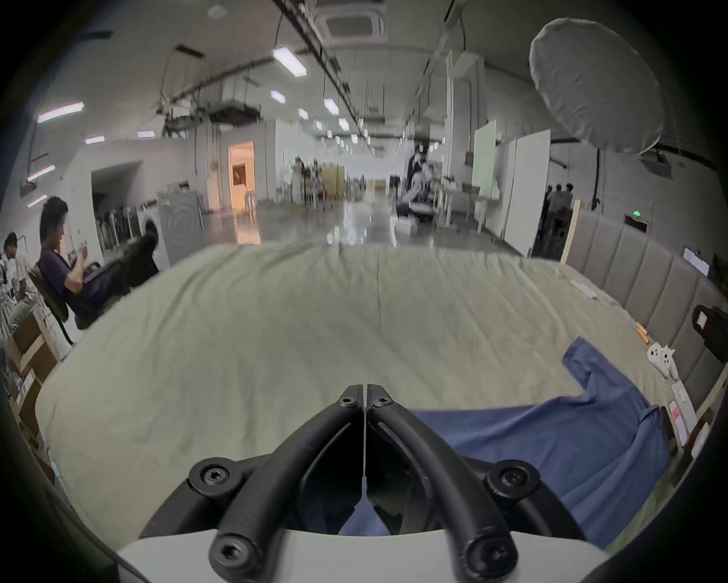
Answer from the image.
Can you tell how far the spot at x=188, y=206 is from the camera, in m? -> 1.68 meters
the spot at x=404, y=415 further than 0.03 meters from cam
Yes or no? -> Yes
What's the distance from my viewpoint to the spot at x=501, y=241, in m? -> 3.09 meters
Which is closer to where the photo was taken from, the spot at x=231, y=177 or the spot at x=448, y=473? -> The spot at x=448, y=473
